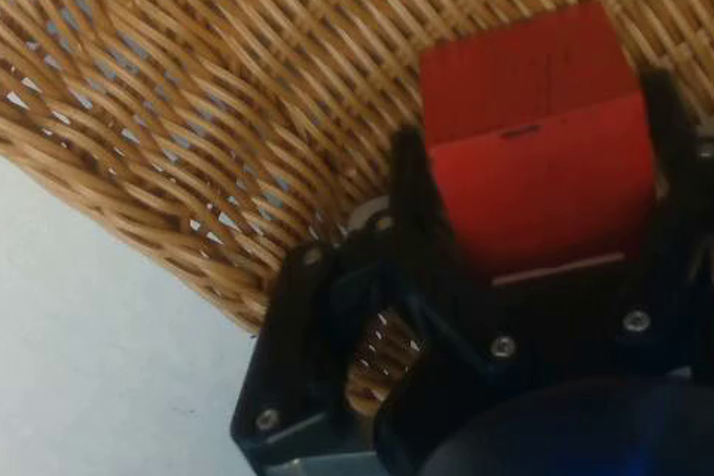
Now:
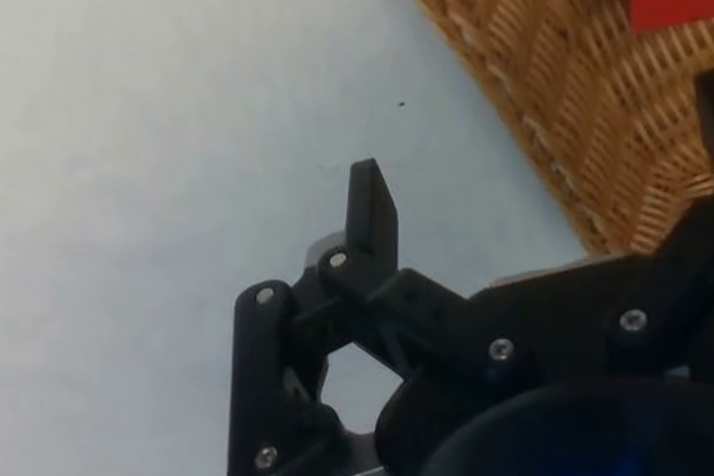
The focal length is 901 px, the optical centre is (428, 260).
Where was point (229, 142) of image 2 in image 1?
[58, 397]
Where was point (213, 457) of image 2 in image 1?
out of view
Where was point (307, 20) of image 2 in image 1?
[113, 267]
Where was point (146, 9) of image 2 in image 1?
out of view
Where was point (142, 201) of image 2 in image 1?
out of view
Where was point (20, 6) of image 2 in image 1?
out of view
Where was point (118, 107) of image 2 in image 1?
out of view
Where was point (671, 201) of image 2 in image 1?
hidden
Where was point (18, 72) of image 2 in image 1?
out of view
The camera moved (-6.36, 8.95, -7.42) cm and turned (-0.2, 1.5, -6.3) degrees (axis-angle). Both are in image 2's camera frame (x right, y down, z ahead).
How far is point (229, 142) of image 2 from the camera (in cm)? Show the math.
Match in image 1: (58, 397)
Lens distortion: small
Corrected for the turn = (58, 397) rotated by (0.2, -1.5, 6.3) degrees = (18, 352)
Parallax in x = 18 - 229 = -211 px
Pixels from centre = 18 - 428 = -410 px
Depth = (focal length * move right - pixels from centre * move ahead) / parallax = (901 * (-6.36) - (-410) * (-7.42)) / (-211) = (-5730.36 - 3042.2) / (-211) = -8772.56 / (-211) = 41.6 cm
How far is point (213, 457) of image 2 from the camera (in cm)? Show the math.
Match in image 1: out of view, so can't triangulate
Depth by eye ~ 57.0 cm
